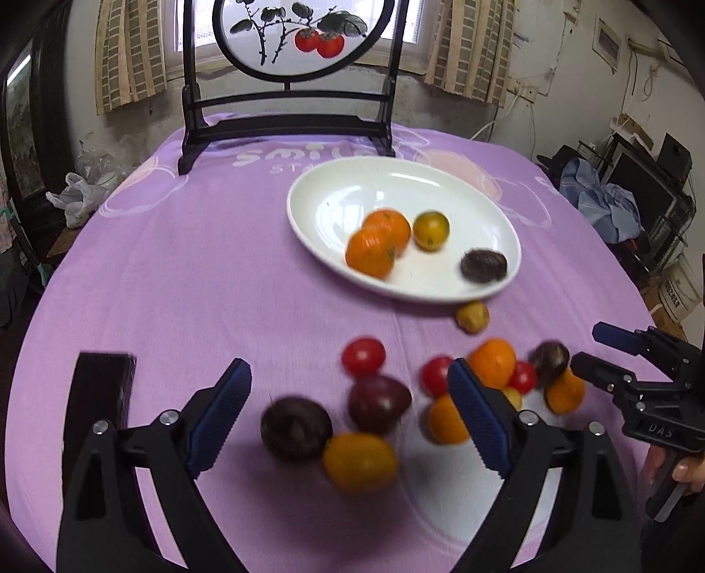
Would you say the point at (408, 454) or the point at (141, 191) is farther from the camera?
The point at (141, 191)
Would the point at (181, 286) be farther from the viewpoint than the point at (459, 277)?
No
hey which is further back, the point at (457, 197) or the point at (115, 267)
The point at (457, 197)
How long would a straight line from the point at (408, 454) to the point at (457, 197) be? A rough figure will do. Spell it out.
Thirty-two centimetres
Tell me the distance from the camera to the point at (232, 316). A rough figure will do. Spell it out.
Twenty centimetres
